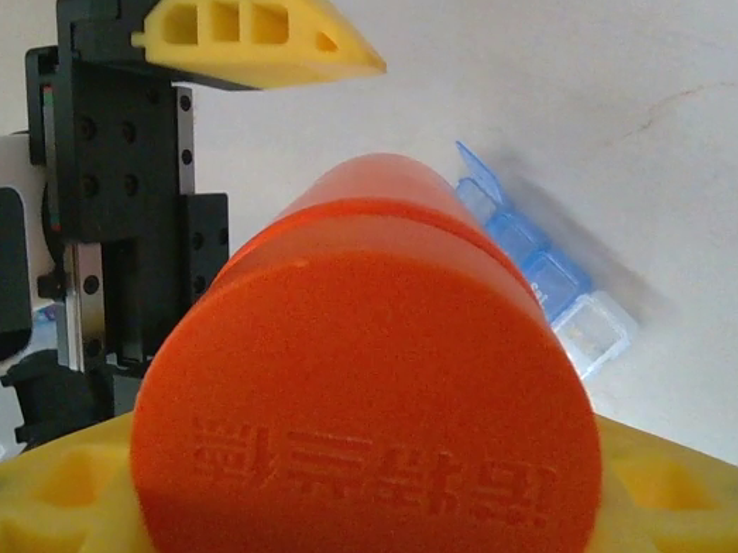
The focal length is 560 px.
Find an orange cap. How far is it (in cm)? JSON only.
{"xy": [369, 398], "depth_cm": 5.6}
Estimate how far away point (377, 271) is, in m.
0.054
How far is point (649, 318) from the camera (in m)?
0.261
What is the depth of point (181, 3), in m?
0.140
